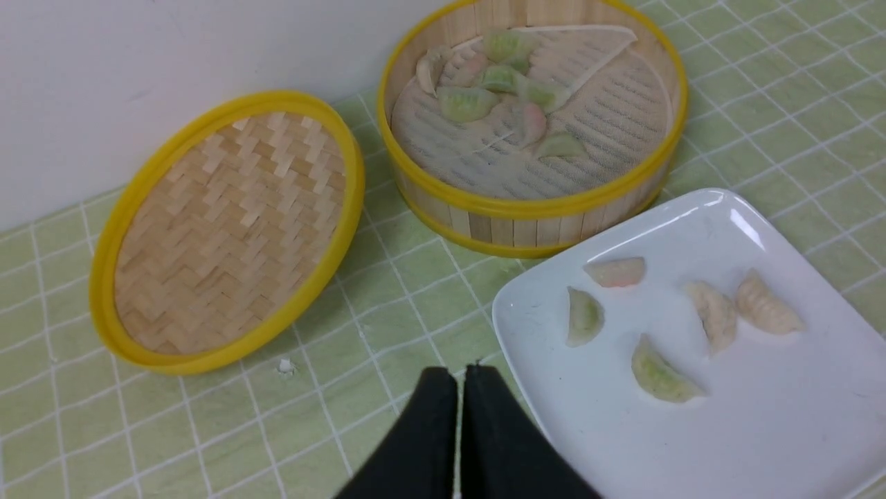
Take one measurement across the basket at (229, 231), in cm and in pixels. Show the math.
Real span ~ 25.8 cm
Edges: (111, 350), (341, 120)
Span in pixels = sqrt((341 - 111)**2 + (350 - 120)**2) = 325 px
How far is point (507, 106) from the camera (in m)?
0.57
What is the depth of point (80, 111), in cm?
54.1
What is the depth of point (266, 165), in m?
0.56
